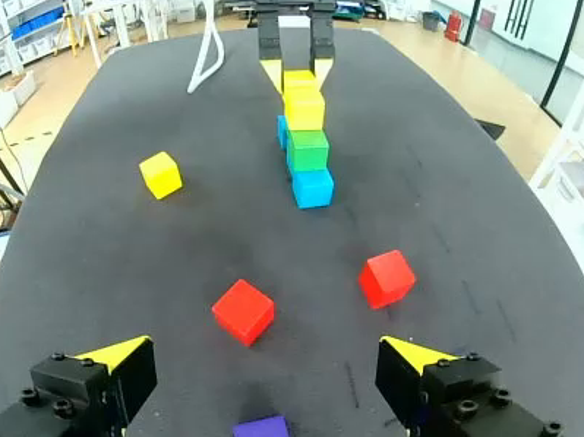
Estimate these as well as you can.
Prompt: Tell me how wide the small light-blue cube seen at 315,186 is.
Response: around 3.7 cm

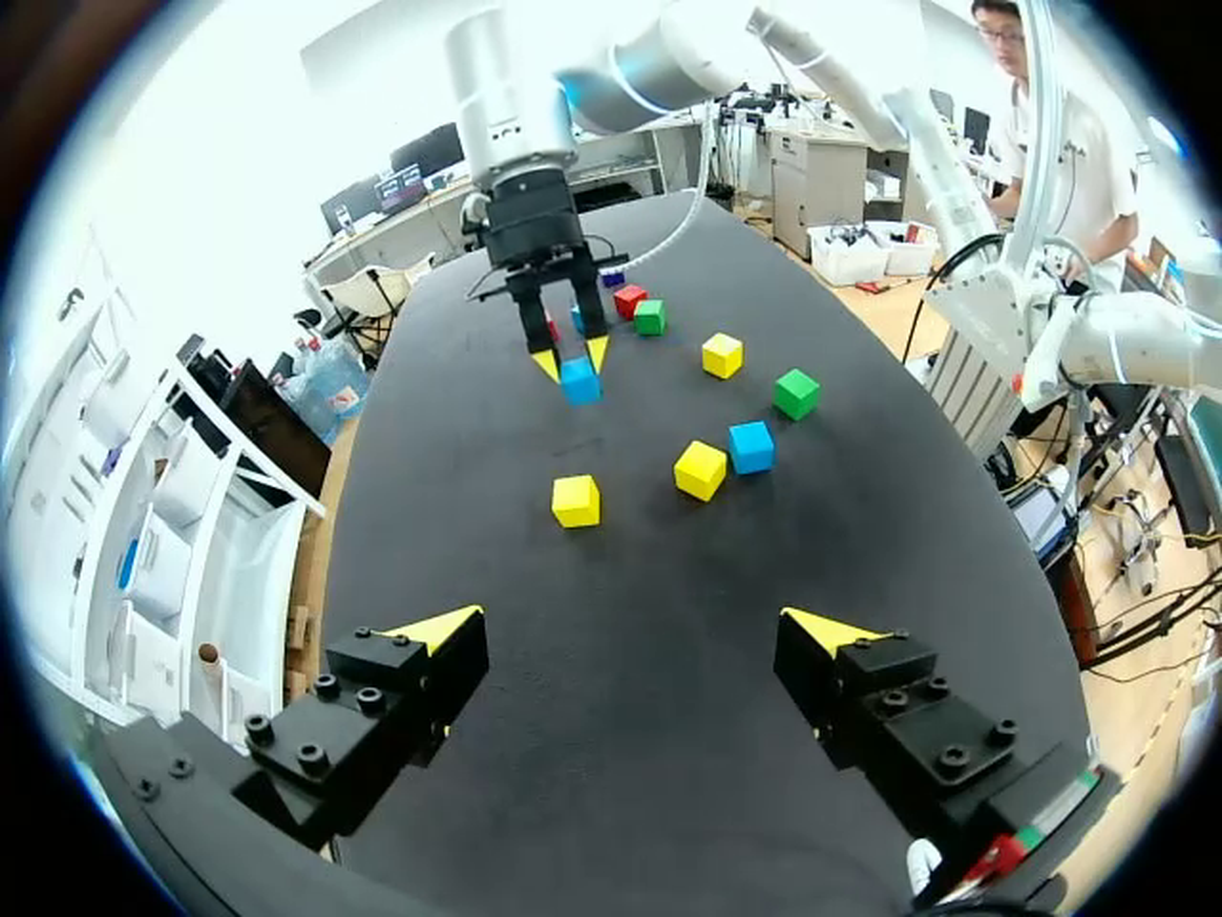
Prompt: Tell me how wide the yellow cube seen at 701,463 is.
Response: around 3.5 cm

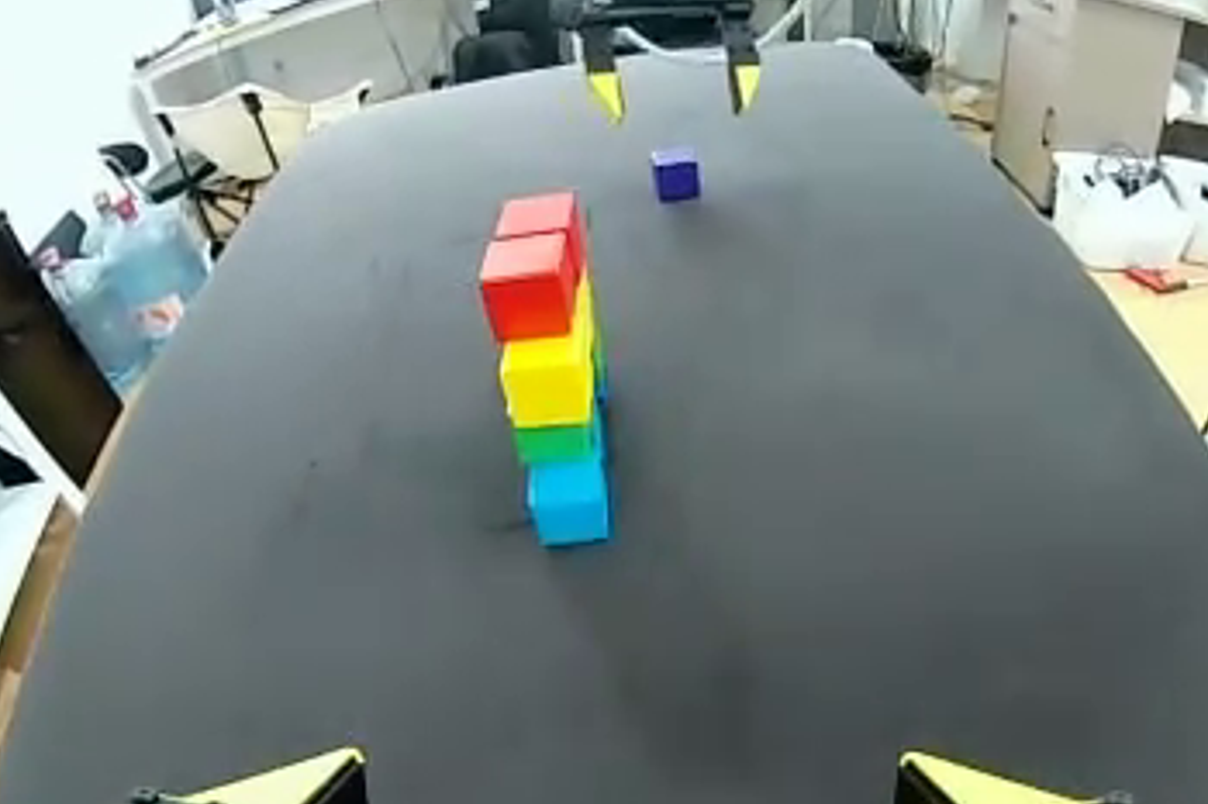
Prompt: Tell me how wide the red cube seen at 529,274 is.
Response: around 3.4 cm

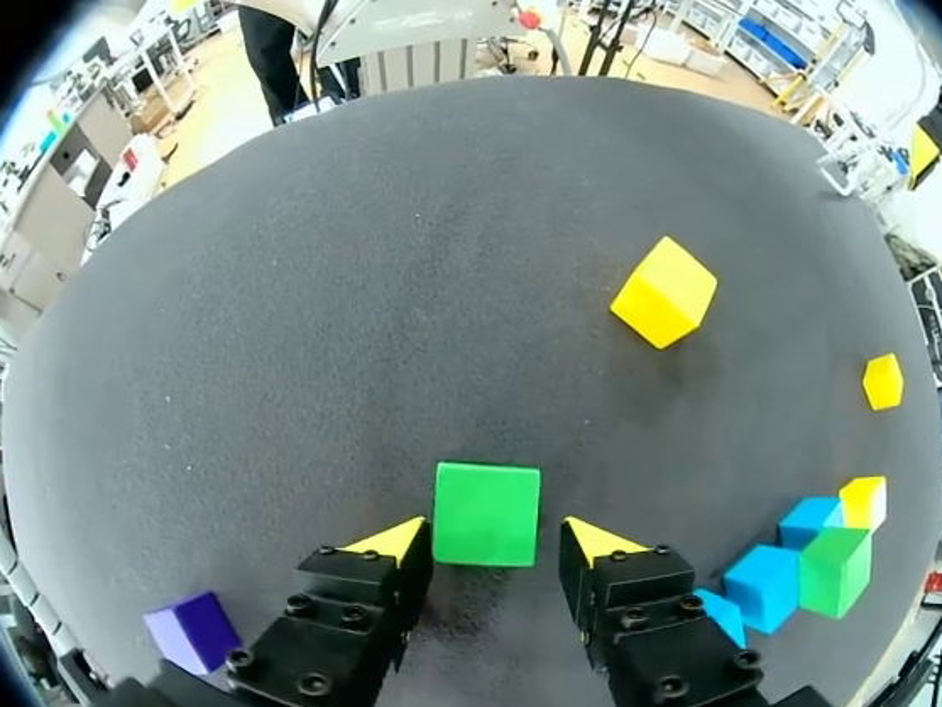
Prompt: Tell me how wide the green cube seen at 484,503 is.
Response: around 2.9 cm

